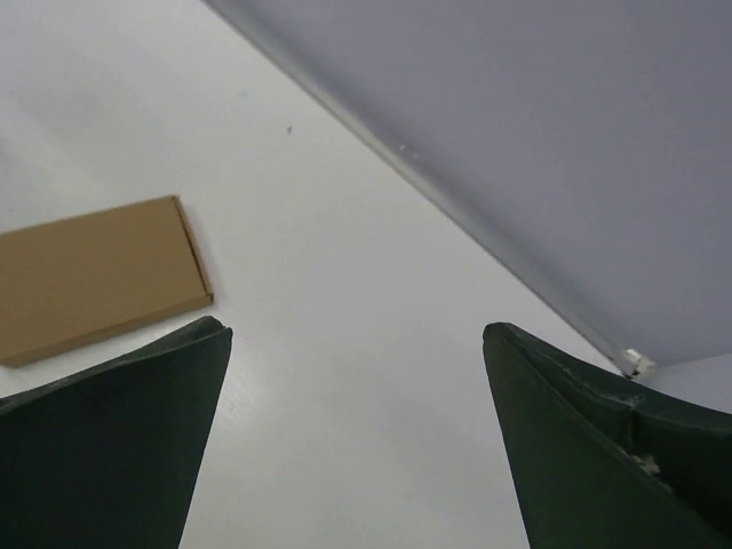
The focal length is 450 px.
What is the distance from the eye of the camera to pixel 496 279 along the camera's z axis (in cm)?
62.8

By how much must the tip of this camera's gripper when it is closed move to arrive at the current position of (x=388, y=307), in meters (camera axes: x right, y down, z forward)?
(0.034, 0.027, 0.420)

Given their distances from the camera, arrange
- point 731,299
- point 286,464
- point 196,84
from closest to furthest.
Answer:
1. point 286,464
2. point 731,299
3. point 196,84

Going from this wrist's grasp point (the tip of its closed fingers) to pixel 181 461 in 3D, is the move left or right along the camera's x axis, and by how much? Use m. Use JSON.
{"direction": "left", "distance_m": 0.043}

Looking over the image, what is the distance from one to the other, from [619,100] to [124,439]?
511 mm

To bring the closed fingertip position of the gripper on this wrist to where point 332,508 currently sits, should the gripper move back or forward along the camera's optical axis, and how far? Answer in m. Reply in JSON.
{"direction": "forward", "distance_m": 0.318}

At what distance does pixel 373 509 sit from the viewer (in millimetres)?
477

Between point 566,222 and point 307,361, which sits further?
point 566,222

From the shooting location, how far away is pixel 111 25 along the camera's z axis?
617 millimetres

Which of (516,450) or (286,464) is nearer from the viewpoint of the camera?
(516,450)

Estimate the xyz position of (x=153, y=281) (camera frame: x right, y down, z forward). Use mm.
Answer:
(-221, 12, 471)

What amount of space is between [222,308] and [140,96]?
31.2 centimetres

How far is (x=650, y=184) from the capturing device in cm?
48.1

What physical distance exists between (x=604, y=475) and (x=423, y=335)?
1.623 ft

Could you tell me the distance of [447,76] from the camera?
554 mm

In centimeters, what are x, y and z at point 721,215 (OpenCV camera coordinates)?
(36.6, -5.7, 45.4)

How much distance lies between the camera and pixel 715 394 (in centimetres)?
52.4

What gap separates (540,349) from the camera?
10.9 cm

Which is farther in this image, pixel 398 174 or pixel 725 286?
pixel 398 174

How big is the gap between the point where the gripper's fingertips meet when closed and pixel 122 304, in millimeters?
391

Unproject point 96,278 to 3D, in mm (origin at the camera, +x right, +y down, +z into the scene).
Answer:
(-274, 8, 458)

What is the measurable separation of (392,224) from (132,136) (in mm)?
354

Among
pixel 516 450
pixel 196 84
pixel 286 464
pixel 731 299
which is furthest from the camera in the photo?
pixel 196 84

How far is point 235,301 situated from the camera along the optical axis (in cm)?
52.1

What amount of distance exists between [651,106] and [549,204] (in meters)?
0.174

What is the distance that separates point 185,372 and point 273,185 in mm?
503

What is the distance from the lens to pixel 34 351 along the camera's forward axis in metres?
0.425
